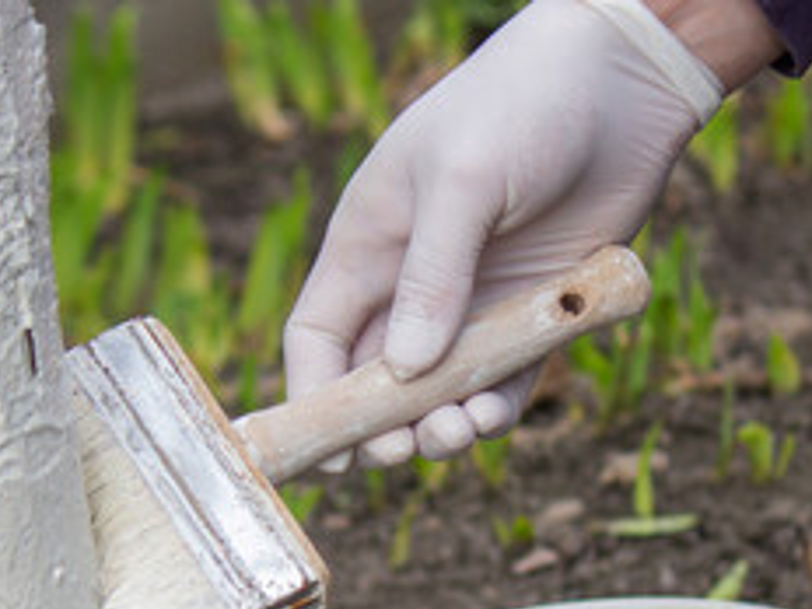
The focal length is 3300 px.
1. Ranking the green sprout at (274, 271) and the metal ferrule on brush by distance from the camera, which comes out farther? Return JSON.
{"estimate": "green sprout"}
2. What is the depth value of the paintbrush, in mm? Return JSON.
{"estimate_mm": 1050}
3. How far off is the wooden brush handle at (456, 372) from whoever took this picture, in mm? Return JSON.
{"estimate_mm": 1130}
4. Distance of the spot at pixel (187, 551) from the lens, in mm? Return JSON.
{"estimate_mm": 1030}
5. what is distance of the spot at pixel (180, 537) to the camera
Measure in mm. Return JSON.
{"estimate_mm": 1034}
6. I want the one farther from the camera, the spot at pixel (239, 596) or the spot at pixel (750, 383). Return JSON.
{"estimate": "spot at pixel (750, 383)"}
7. Now find how far the metal ferrule on brush at (201, 477) is from the green sprout at (274, 271). Measure in mm. Return JSON.
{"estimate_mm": 826}
